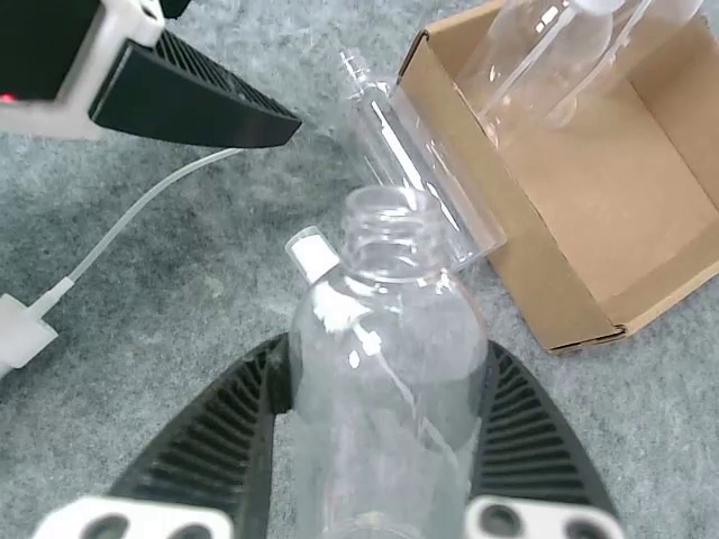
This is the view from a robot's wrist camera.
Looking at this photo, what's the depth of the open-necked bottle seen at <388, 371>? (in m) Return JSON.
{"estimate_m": 0.118}
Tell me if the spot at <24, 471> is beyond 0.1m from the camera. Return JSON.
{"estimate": true}
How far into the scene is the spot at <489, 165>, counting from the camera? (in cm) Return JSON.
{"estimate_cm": 22.2}
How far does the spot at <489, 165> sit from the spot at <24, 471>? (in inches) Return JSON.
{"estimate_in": 8.6}
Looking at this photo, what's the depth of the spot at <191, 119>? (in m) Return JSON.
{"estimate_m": 0.140}
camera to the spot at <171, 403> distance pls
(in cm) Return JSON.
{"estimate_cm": 20.1}
